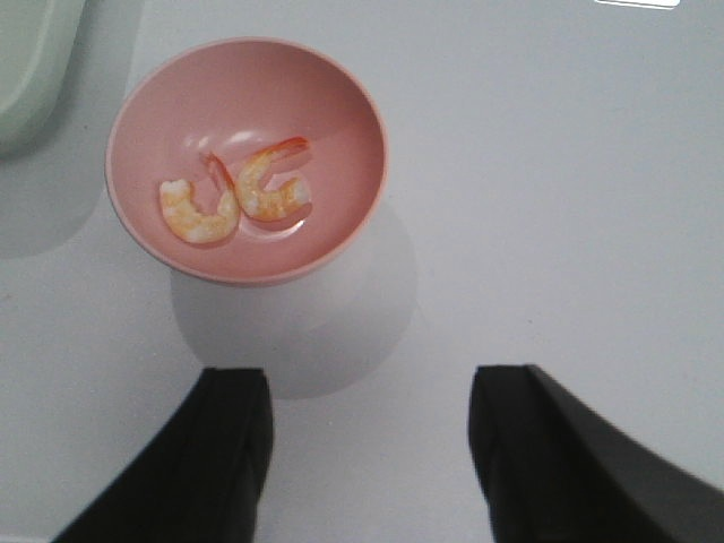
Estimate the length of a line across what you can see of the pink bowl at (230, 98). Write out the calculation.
Real span ≈ 13.2 cm
Edges: (106, 161), (386, 161)
Span in pixels = 386 - 106 = 280 px
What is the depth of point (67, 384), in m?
0.288
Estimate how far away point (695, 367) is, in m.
0.309
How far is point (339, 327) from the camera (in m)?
0.306
